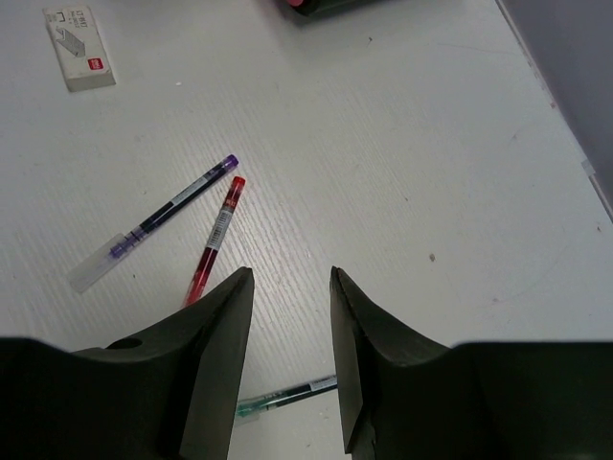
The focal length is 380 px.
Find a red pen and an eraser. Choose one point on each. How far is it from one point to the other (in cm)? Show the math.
Red pen: pixel (214, 244), depth ≈ 26.9 cm
Eraser: pixel (71, 24), depth ≈ 25.9 cm
Gap across the image ≈ 18.2 cm
Depth gap = 26.9 − 25.9 = 1.0 cm
Straight-line distance = √(gap across the image² + depth gap²) = √(18.2² + 1.0²) = 18.2 cm
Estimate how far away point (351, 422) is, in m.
0.09
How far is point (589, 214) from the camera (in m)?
0.39
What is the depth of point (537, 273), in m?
0.36
